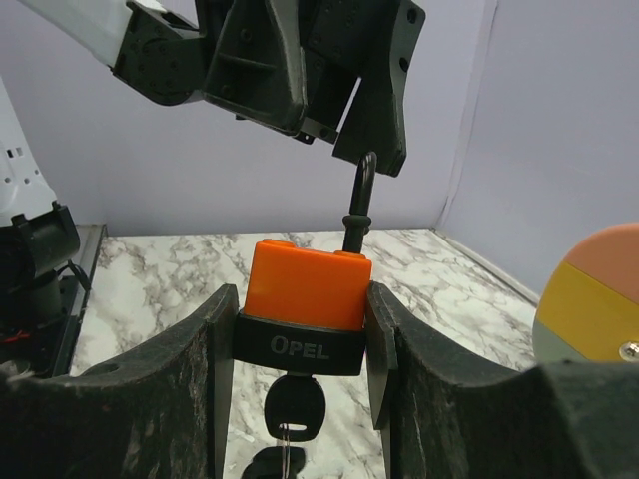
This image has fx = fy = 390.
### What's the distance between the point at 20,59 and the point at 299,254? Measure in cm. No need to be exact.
69 cm

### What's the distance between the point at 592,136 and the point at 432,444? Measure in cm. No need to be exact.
73 cm

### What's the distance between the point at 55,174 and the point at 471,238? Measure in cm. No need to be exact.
84 cm

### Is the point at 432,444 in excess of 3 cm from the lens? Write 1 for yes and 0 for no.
1

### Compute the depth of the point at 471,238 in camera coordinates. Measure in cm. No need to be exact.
89 cm

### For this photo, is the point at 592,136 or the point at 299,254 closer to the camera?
The point at 299,254

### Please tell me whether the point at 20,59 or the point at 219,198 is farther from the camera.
The point at 219,198

